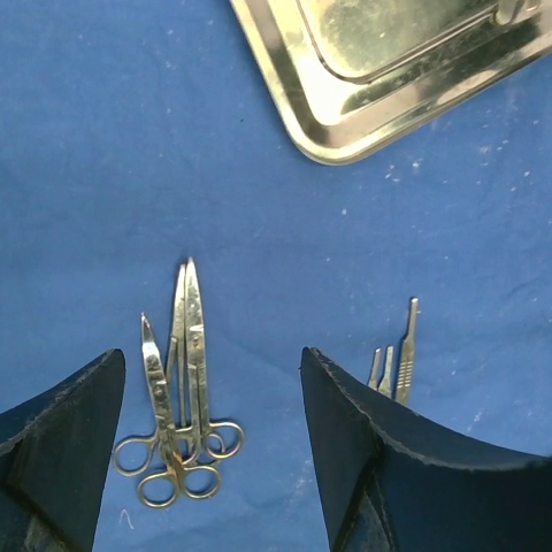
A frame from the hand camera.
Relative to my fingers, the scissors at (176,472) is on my left.
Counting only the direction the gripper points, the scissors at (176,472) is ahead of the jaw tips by 1.8 cm.
